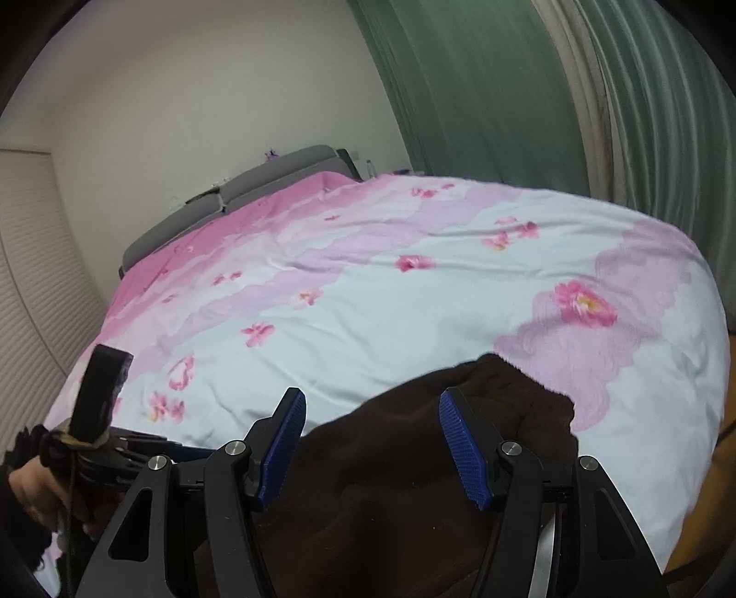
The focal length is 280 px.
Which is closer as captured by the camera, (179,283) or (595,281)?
(595,281)

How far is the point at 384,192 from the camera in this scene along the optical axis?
0.80 metres

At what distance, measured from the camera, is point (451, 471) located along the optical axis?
152 mm

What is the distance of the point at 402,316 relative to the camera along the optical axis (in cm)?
33.3

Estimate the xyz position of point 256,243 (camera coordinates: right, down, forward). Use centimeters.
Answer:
(-35.0, -22.4, 79.3)

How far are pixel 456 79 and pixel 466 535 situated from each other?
6.411 ft

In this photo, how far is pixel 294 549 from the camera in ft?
0.48

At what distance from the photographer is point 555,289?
0.28 m

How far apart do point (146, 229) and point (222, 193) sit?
0.76 m

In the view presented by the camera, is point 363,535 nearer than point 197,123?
Yes

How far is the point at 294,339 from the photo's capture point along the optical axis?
34.9cm

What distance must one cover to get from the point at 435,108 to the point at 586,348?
1.94 meters

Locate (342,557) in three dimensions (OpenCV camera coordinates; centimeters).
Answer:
(-1.8, 15.3, 13.1)

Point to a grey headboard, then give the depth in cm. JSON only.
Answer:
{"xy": [277, 180], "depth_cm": 168.0}

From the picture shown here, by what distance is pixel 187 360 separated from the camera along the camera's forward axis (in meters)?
0.35

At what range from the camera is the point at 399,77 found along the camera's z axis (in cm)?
152.8

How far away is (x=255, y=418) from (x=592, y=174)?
1.48m
